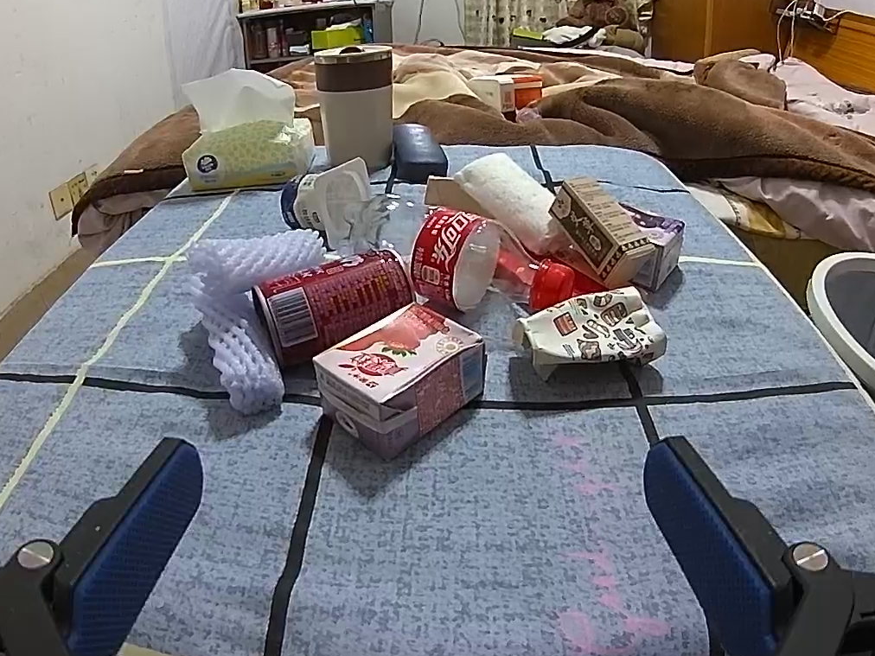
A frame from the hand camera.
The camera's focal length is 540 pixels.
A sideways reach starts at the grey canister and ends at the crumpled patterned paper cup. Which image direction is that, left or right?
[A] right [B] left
[A] right
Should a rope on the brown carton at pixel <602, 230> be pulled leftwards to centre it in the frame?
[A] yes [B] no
[A] yes
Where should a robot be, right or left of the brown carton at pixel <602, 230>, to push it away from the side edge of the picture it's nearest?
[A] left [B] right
[B] right
